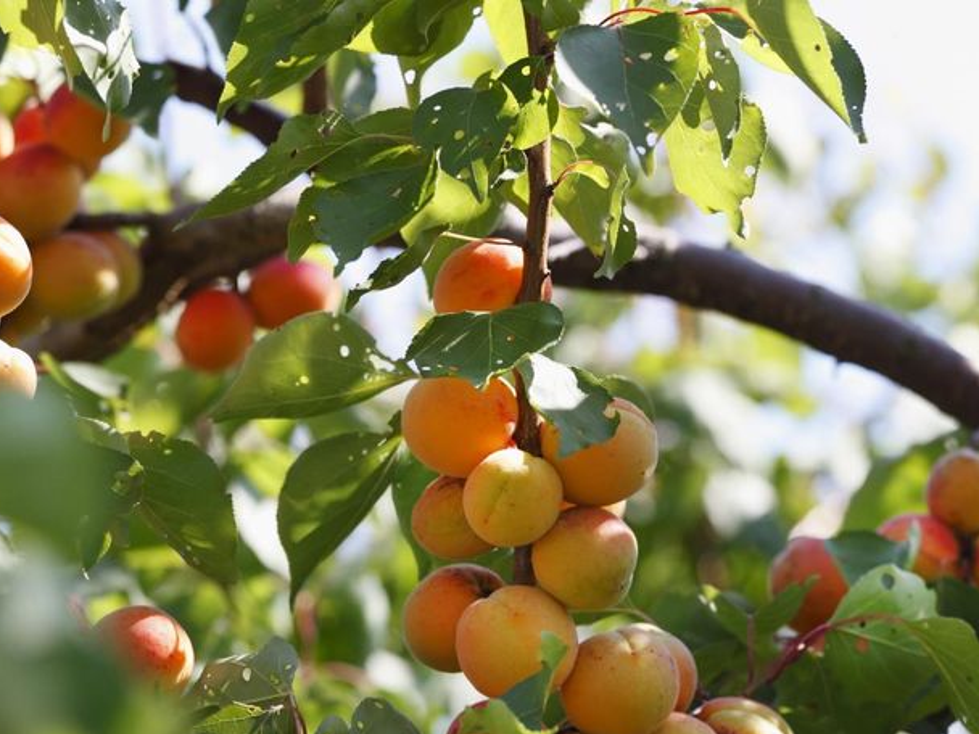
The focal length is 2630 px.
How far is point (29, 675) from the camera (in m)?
0.513
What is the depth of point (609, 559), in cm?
89.6
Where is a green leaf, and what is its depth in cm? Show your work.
Location: (309, 371)
Edge pixels: (219, 398), (401, 362)
Size in pixels = √((401 − 219)² + (398 − 362)²) = 186 px
Real size ≈ 6.7 cm
Depth = focal length × real size ÷ size in pixels = 2630 × 6.7 ÷ 186 = 94.7 cm
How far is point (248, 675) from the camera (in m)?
0.908
